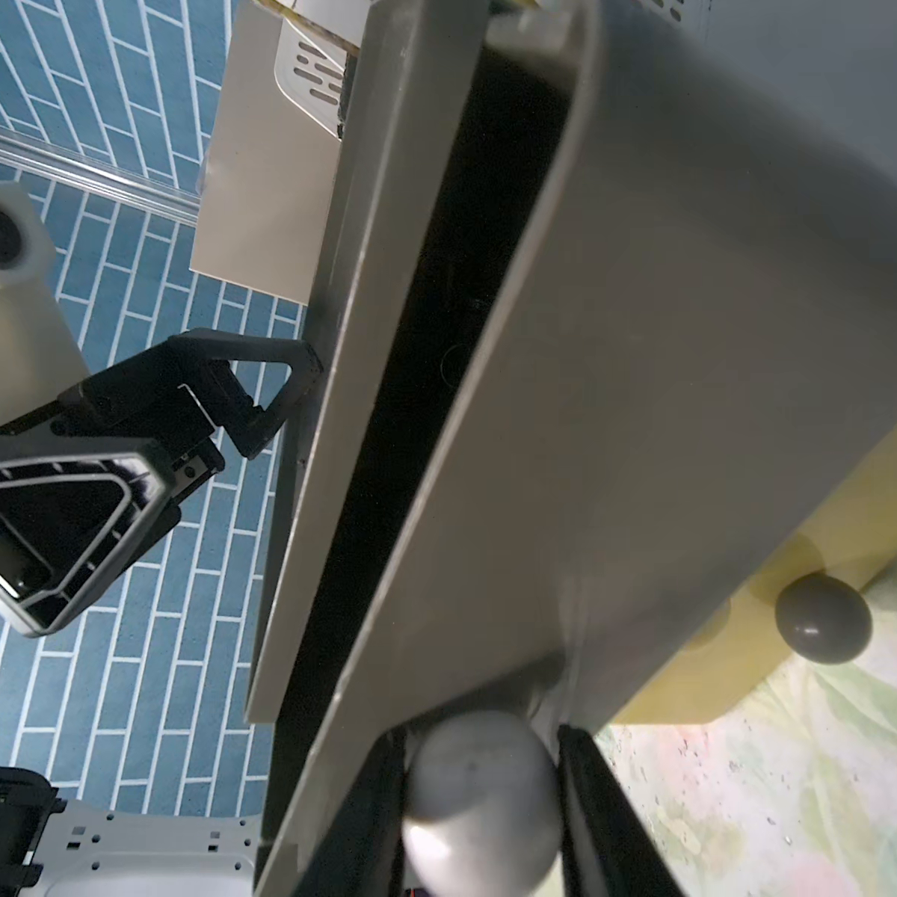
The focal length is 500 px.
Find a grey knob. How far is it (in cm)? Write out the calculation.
Pixel: (824, 614)
Edge pixels: (805, 657), (842, 581)
Span in the image = √((842 - 805)² + (657 - 581)²) = 85 px
Actual span ≈ 2.8 cm
Depth = focal length × actual span / span in the image = 500 × 2.8 / 85 = 16.5 cm
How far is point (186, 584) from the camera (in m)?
0.753
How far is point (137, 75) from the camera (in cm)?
60.2
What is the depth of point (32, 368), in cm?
18.8
